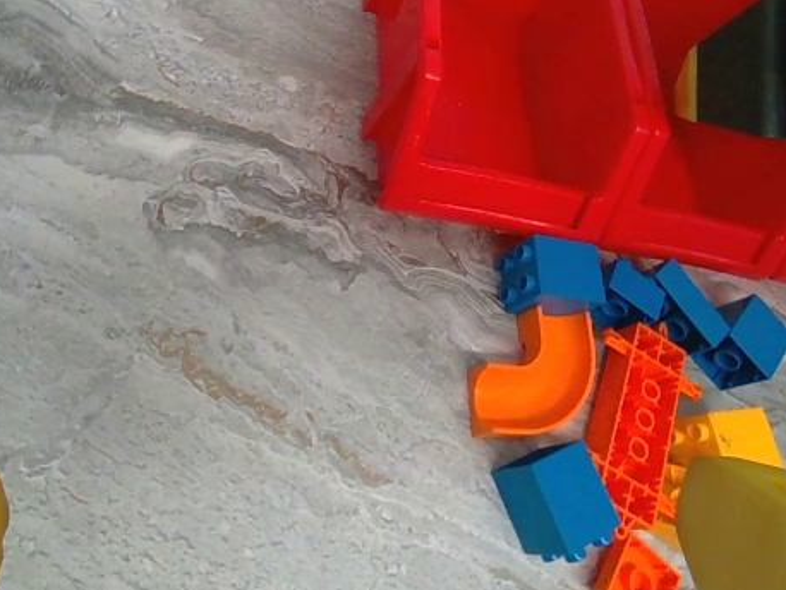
(1) which closer to fingertip, the blue brick at pixel (555, 494) or the blue cube at pixel (745, 357)
Tell me briefly.
Solution: Pretty sure it's the blue brick.
